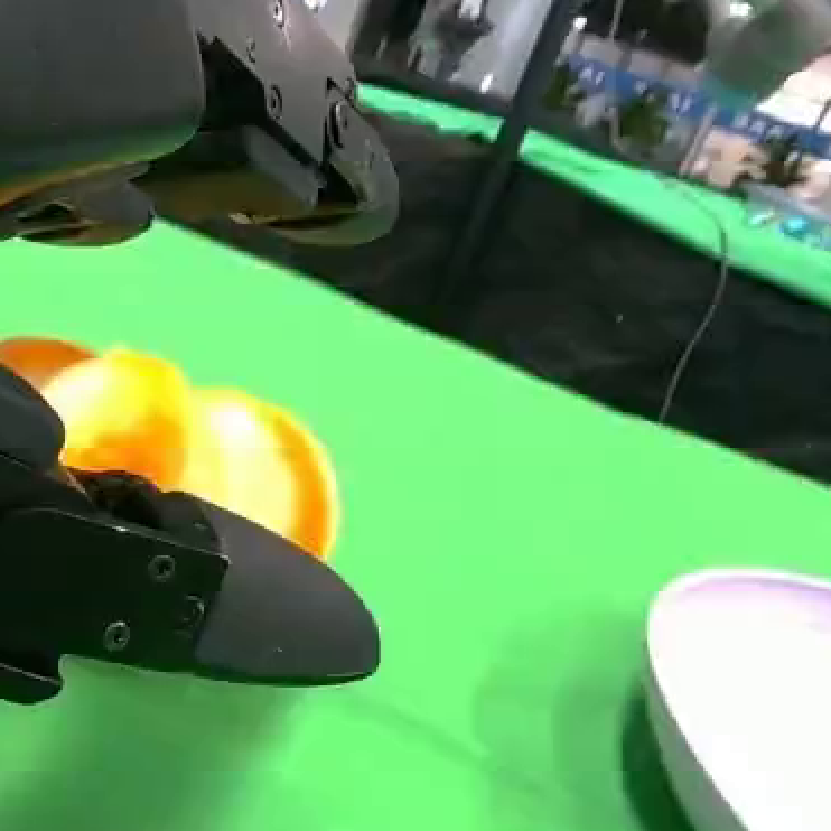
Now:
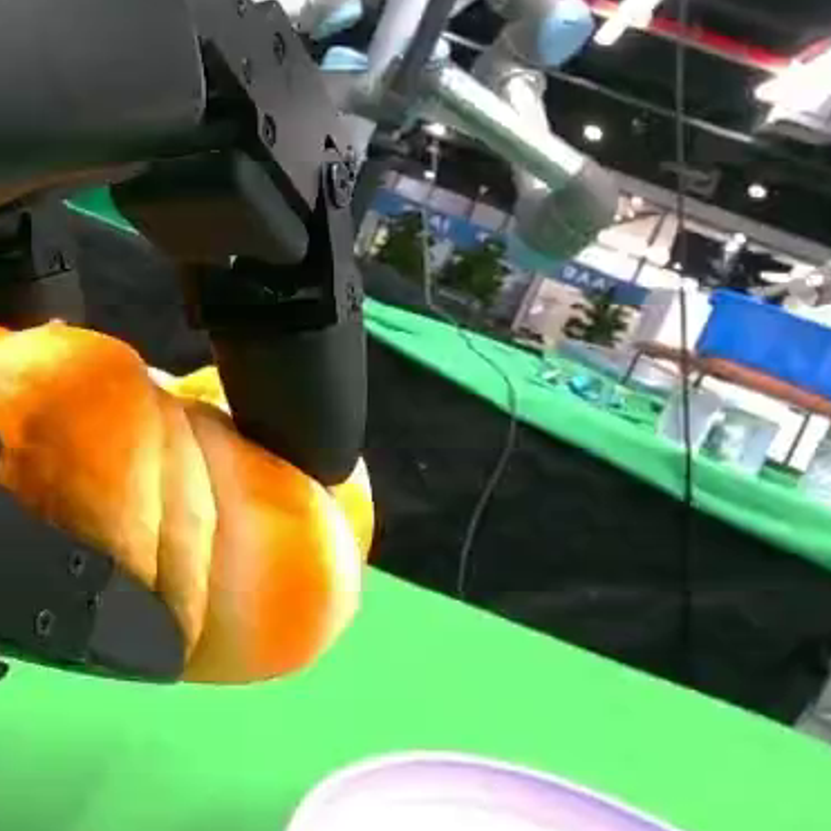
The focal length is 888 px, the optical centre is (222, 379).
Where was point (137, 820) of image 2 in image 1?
[466, 624]
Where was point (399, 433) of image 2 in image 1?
[593, 284]
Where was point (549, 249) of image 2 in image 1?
[747, 84]
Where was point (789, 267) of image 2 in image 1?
out of view
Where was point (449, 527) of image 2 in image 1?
[647, 382]
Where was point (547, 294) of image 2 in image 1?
[713, 147]
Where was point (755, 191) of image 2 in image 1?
out of view
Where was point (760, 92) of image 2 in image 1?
out of view
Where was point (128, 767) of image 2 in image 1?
[441, 577]
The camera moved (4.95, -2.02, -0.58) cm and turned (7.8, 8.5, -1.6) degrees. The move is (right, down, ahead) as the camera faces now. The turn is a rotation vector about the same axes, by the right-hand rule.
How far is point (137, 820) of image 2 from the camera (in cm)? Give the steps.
In image 1: (466, 624)
Lens distortion: small
Corrected for the turn = (466, 624) rotated by (-7.8, -8.5, 1.6) degrees = (328, 756)
Parallax in x = 328 - 137 = 191 px
Pixels from centre = 328 - 222 = 106 px
Depth = (focal length * move right - pixels from centre * move ahead) / parallax = (888 * 4.95 - 106 * (-0.58)) / 191 = (4395.6 - (-61.48)) / 191 = 4457.08 / 191 = 23.3 cm
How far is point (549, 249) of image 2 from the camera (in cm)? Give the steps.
In image 1: (747, 84)
Lens distortion: too large to triangulate
Depth by eye ~ 161.0 cm
